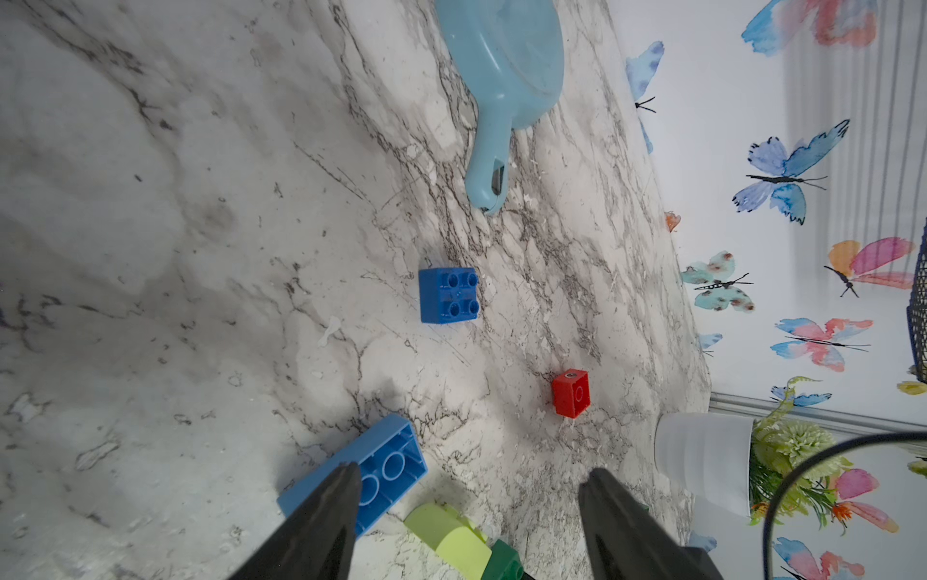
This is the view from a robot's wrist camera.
[INFO] the square blue brick at pixel (449, 303) sideways distance from gripper: left 1.1cm
[INFO] forward reach from the jaw tips to the square blue brick at pixel (449, 303): 10.6cm
